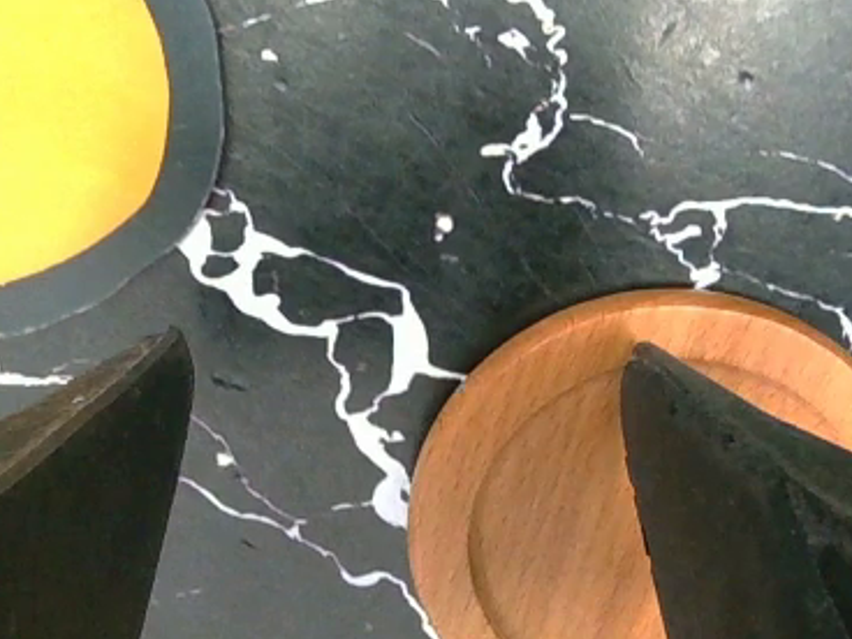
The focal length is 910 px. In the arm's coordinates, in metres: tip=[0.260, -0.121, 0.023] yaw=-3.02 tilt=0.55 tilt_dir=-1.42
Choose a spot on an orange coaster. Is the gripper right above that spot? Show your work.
Orange coaster: pixel (533, 582)
Spot straight below the gripper: (402, 341)
Offset right in the picture ≈ 0.025 m
Offset up in the picture ≈ -0.045 m
Picture right, in the arm's axes = (cos(yaw), sin(yaw)) = (cos(-3.02), sin(-3.02)) = (-0.993, -0.121)
Picture up, in the arm's axes = (-sin(yaw), cos(yaw)) = (0.121, -0.993)
Move = offset right × picture right + offset up × picture up = 0.025 × (-0.993, -0.121) + (-0.045) × (0.121, -0.993) = (-0.030, 0.042) m
New position = tip + move = (0.260, -0.121) + (-0.030, 0.042) = (0.230, -0.079) m
Length of the move = √((-0.030)² + 0.042²) = 0.052 m
Lined up (within 0.02 m)? 0.052 ≥ 0.02, so no
